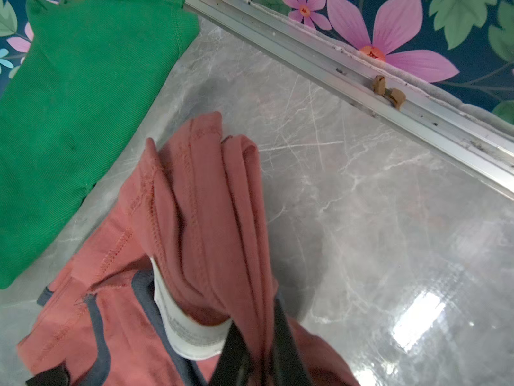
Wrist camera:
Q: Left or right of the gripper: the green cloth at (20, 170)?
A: left
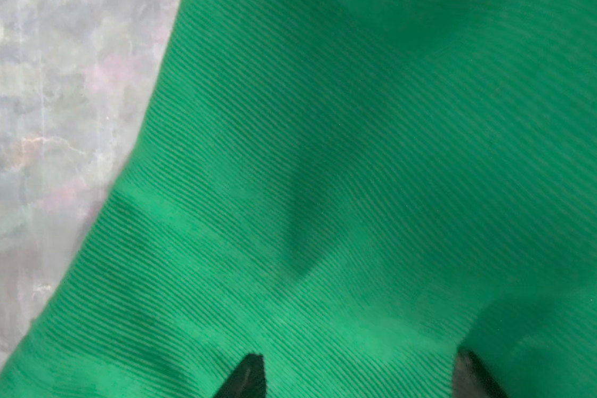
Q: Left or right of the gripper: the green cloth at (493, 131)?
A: right
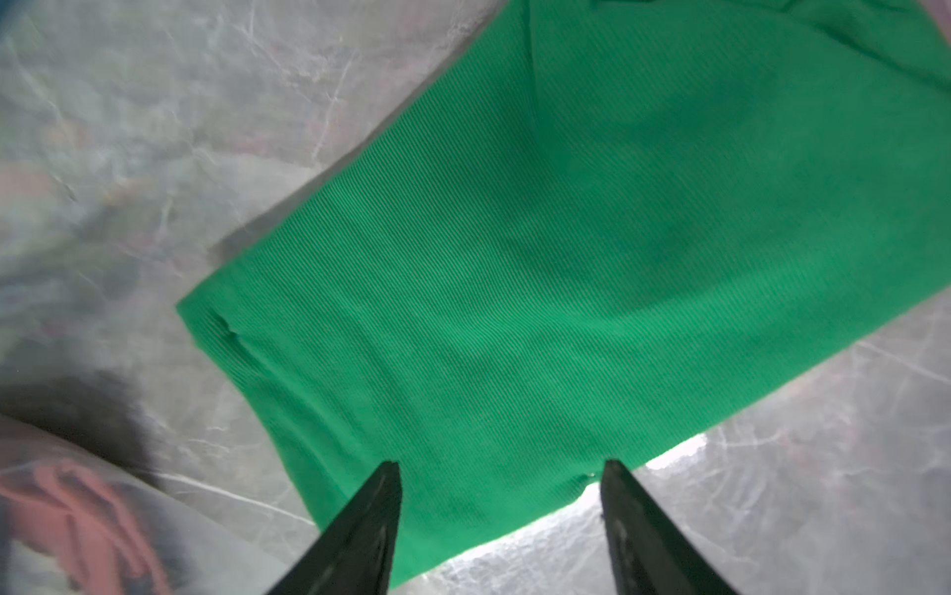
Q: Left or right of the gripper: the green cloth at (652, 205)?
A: right
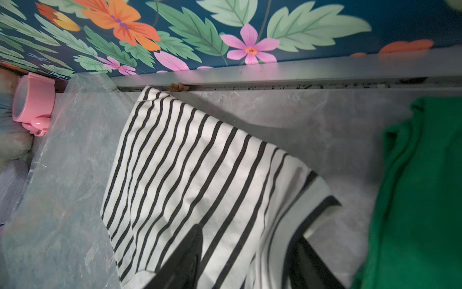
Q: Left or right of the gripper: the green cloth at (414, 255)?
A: right
